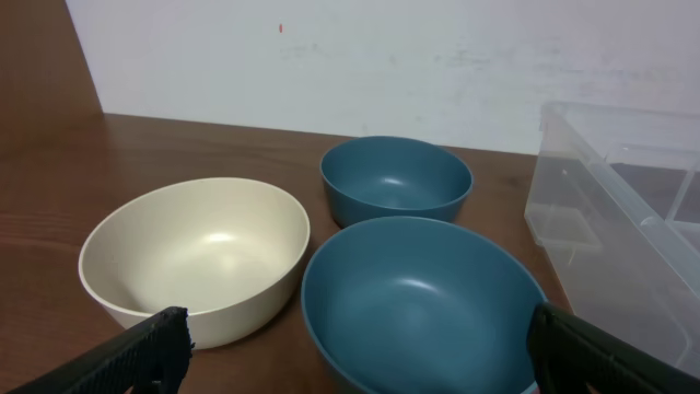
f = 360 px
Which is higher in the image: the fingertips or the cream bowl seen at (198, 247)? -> the cream bowl seen at (198, 247)
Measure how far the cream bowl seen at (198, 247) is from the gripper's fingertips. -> ~29.9 cm
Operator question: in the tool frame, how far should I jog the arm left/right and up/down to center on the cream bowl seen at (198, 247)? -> left: 15.3 cm and down: 12.8 cm
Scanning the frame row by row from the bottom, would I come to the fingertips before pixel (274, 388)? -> no
